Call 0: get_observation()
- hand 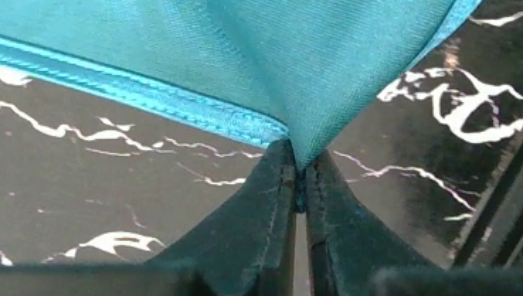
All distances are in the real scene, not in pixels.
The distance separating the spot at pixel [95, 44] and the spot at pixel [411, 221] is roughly 0.142 m.
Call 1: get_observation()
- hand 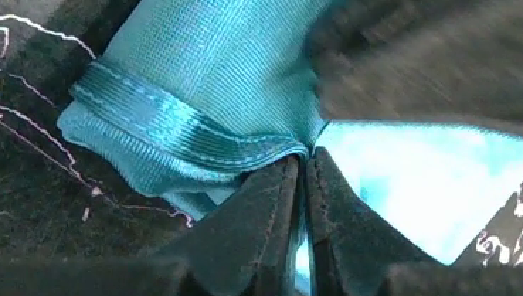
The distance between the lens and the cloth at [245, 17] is 0.121 m.
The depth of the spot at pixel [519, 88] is 0.102 m.
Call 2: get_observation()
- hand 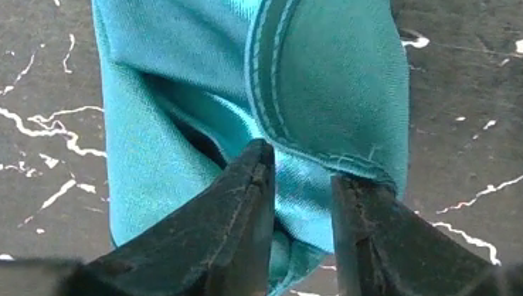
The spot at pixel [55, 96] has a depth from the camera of 0.203 m.
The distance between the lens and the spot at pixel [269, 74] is 0.140 m.
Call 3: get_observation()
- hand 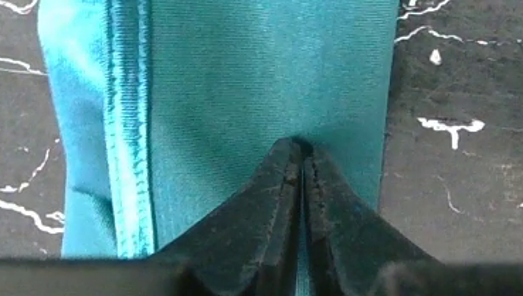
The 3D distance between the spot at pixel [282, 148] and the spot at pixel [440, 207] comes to 0.052 m.
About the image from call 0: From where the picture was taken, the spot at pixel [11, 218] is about 0.256 m away.
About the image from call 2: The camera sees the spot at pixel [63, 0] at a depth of 0.187 m.
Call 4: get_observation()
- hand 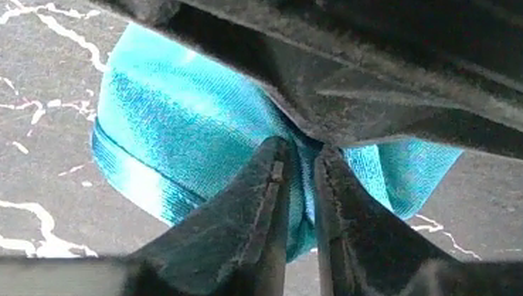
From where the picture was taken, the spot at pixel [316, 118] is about 0.117 m away.
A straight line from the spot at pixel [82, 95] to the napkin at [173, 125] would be 0.044 m long.
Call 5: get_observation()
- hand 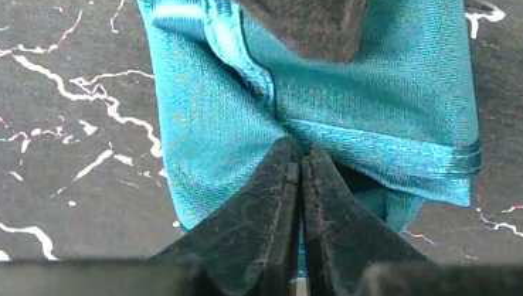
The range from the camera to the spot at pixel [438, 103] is 0.141 m.
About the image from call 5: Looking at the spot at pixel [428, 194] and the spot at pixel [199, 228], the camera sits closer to the spot at pixel [199, 228].
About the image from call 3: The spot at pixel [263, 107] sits 0.151 m from the camera.
